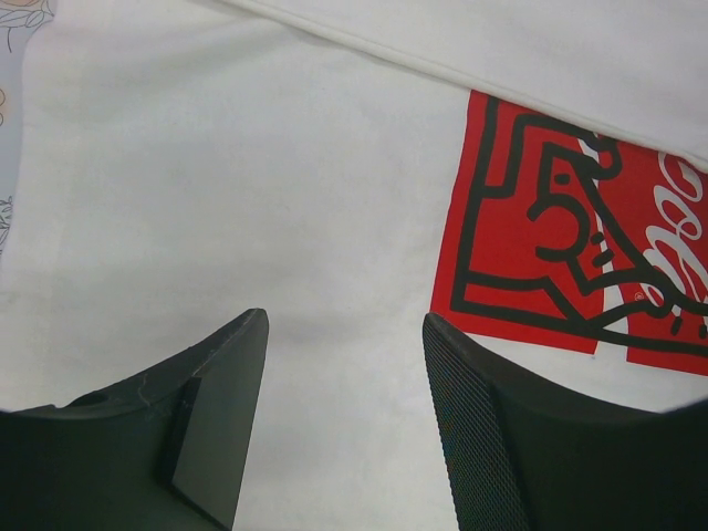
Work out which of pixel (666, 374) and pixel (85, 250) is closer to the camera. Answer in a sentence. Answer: Of pixel (85, 250) and pixel (666, 374), the one nearer the lens is pixel (85, 250).
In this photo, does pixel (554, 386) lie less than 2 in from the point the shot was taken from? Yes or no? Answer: no
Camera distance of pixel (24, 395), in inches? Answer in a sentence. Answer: Looking through the camera, pixel (24, 395) is about 8.5 in away.
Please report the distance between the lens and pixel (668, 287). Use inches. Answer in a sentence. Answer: Along the camera's viewing axis, pixel (668, 287) is 10.0 in out.
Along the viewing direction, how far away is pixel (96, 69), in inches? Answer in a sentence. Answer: The distance between the lens and pixel (96, 69) is 8.5 in.
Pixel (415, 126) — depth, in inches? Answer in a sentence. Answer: The distance between the lens and pixel (415, 126) is 9.3 in.
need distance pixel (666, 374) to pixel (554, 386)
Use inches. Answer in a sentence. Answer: Pixel (666, 374) and pixel (554, 386) sit about 9.1 in from each other.
